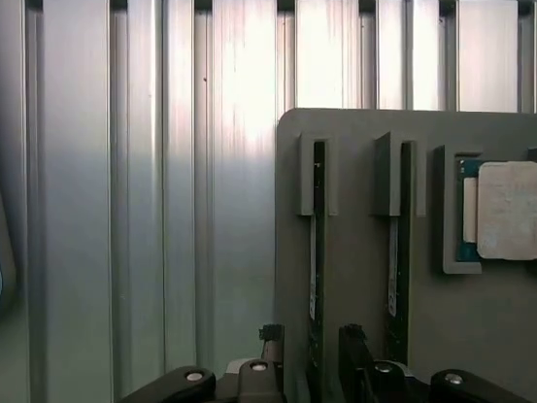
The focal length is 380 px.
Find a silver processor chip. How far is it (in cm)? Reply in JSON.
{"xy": [518, 210], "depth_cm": 16.7}
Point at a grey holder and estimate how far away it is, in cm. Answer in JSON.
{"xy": [358, 137], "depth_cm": 17.9}
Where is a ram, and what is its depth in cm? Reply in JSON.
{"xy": [316, 262], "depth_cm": 16.6}
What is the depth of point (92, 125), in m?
0.181
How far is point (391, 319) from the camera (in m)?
0.171
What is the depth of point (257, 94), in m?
0.184
